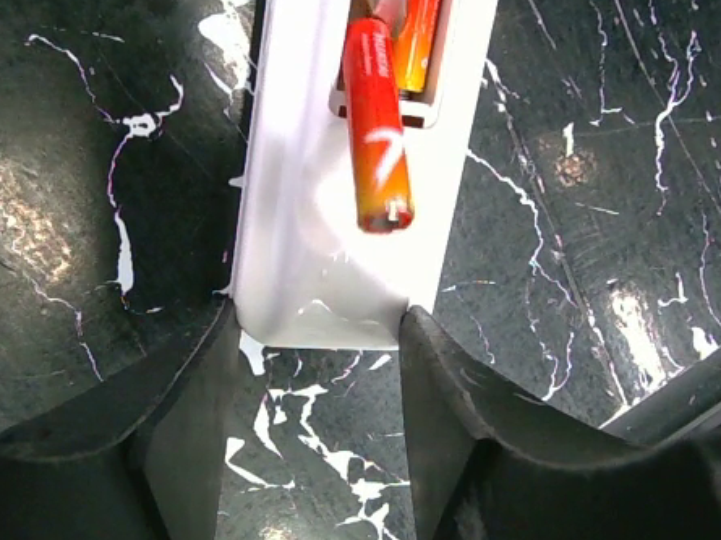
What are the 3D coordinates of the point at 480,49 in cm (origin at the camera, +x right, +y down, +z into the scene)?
(2.6, -4.7, 13.5)

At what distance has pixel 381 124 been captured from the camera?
11.1cm

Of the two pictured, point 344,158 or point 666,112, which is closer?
point 344,158

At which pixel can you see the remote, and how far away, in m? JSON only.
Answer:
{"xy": [297, 216], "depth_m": 0.137}

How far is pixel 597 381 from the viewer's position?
0.20 metres

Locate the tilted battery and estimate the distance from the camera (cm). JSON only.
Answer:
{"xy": [378, 135], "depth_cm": 11.0}

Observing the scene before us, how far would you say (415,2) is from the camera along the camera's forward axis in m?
0.12

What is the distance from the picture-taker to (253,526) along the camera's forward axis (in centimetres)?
8.9

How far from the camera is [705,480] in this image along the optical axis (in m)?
0.04

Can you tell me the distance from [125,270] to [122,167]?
24 mm

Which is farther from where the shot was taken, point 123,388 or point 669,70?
point 669,70

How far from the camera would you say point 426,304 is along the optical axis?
15.2 centimetres

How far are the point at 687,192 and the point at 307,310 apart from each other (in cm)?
11.9

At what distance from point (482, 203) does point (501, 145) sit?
1.6 cm

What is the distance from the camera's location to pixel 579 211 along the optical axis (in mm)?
177

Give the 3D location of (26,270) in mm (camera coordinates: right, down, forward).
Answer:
(-75, 0, 137)

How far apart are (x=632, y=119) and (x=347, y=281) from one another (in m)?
0.09

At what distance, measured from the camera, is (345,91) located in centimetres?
12.0
